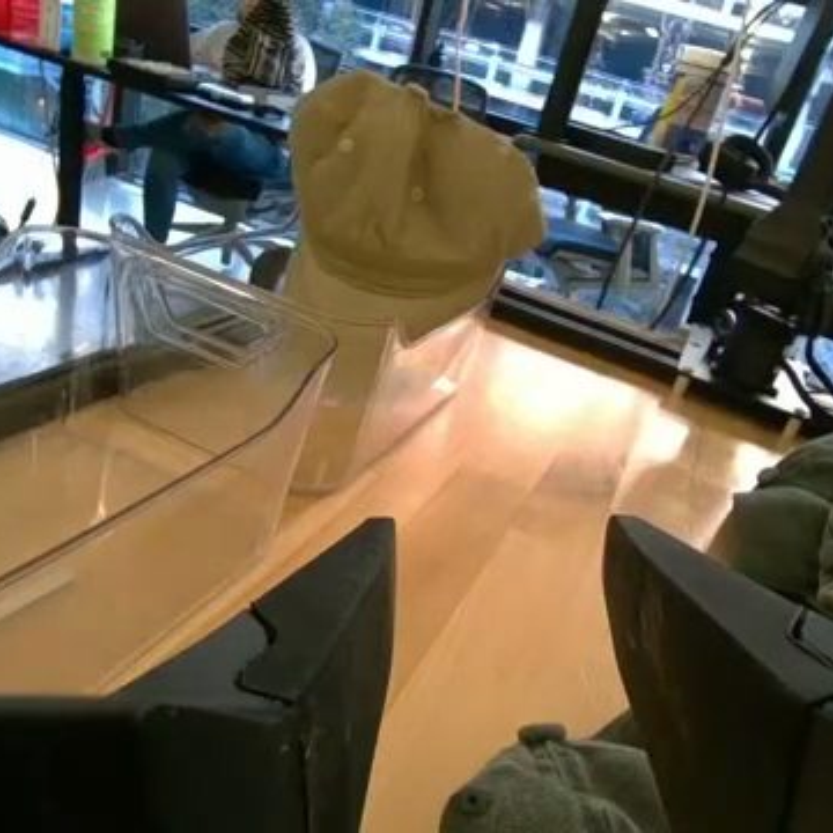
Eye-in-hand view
Wrist camera up/down from the gripper's centerline toward the hat at x=417, y=186	up
the hat at x=417, y=186 left-right relation to gripper	left
the hat at x=417, y=186 forward distance from tips along the gripper's axis	16.1 inches
